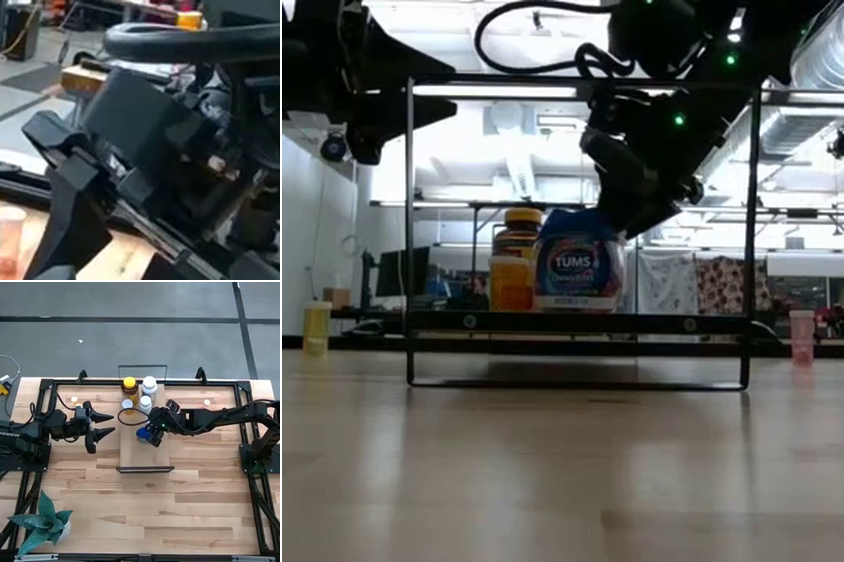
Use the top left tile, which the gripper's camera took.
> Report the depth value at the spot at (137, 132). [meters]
About 0.273 m.
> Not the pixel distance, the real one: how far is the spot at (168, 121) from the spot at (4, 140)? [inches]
About 128.3 in.
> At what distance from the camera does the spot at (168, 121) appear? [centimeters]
About 26.6 cm.
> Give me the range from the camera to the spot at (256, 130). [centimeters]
About 25.3 cm.
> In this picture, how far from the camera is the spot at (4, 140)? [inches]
About 134.5 in.
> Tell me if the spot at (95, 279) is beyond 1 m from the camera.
No.
